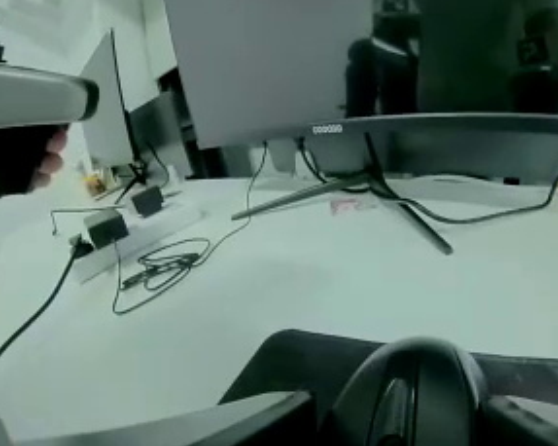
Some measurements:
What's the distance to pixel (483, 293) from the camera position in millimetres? approx. 174 mm
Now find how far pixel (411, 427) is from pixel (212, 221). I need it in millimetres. approx. 452 mm
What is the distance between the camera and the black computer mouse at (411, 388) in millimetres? approx. 86 mm
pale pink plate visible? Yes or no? no
